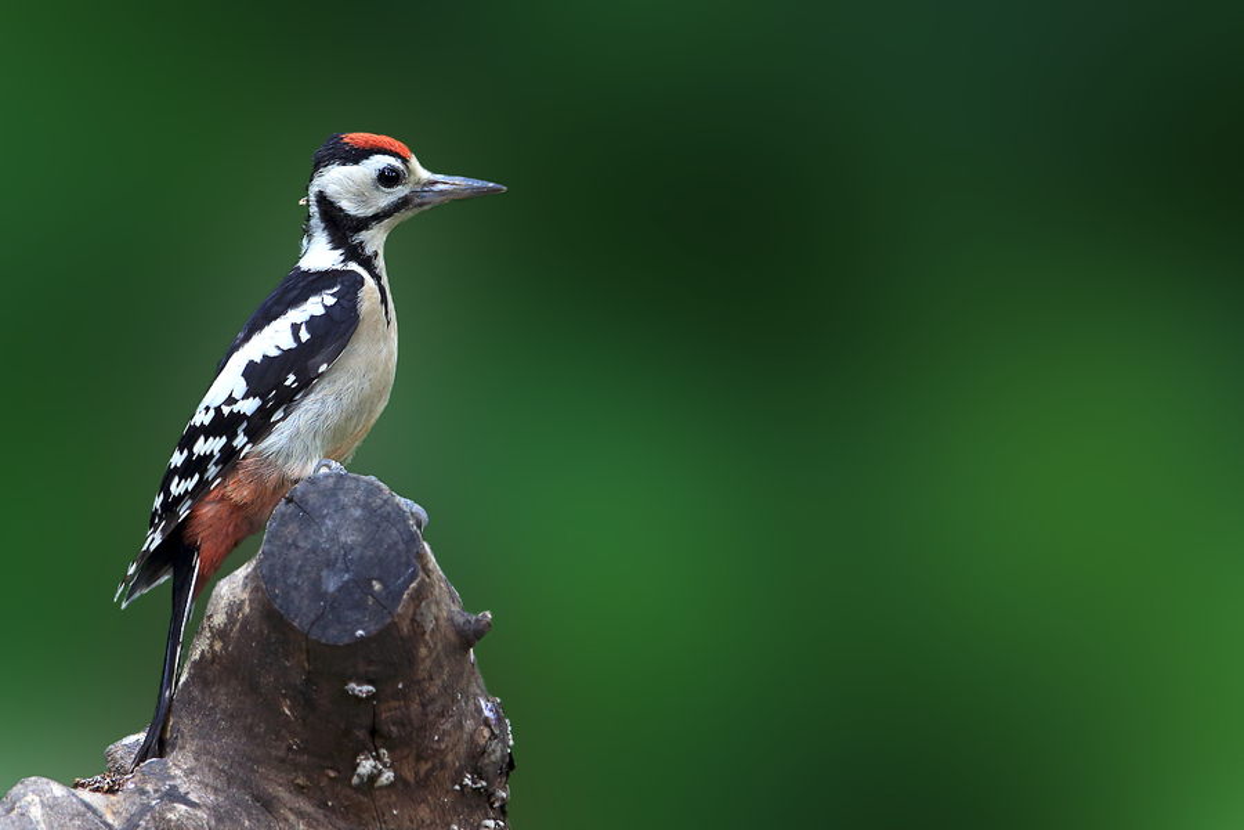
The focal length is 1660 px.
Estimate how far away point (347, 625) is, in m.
0.410
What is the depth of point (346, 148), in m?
0.545
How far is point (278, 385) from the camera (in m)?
0.511
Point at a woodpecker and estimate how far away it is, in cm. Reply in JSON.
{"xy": [288, 382], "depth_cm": 51.1}
